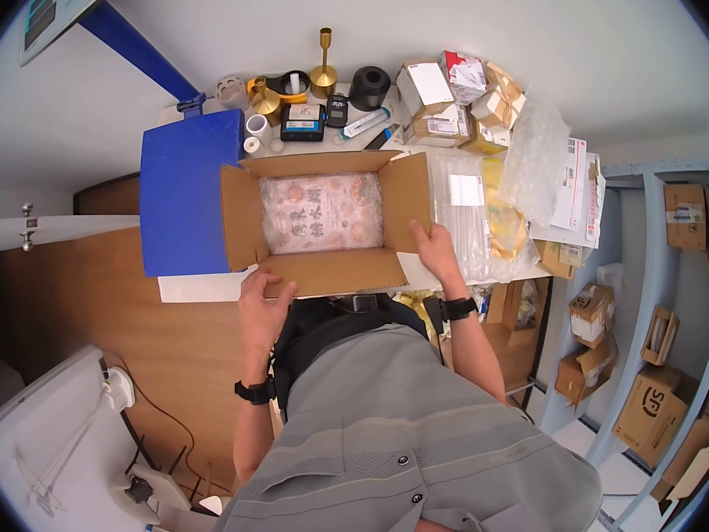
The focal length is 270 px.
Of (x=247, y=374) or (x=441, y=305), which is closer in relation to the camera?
(x=247, y=374)

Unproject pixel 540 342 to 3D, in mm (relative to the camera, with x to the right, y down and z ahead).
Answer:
(1360, 558, 1598)

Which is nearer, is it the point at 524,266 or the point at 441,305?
the point at 441,305

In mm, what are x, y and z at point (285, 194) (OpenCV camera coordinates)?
(-169, -175, 637)

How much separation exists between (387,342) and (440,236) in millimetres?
205

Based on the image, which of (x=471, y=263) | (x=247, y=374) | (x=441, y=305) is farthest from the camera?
(x=471, y=263)

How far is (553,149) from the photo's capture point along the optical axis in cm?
54.7

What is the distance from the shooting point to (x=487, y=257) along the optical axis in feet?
2.114

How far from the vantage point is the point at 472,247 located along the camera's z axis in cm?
64.0

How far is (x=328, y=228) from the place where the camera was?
67.3cm

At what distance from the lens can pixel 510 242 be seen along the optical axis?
68.6 centimetres

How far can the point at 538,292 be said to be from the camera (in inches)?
57.16

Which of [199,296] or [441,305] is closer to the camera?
[441,305]

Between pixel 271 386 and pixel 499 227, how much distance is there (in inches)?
27.10

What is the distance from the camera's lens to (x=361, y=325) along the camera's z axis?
1.541 feet

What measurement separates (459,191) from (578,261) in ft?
1.447

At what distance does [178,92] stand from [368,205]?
58.9 centimetres

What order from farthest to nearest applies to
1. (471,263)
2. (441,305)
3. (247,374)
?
(471,263)
(441,305)
(247,374)

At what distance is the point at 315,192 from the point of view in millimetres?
647

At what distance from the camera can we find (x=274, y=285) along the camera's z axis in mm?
487

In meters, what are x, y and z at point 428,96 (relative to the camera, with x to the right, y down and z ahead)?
(0.158, -0.360, 0.484)

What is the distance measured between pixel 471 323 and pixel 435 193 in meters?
0.353

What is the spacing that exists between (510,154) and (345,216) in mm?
442
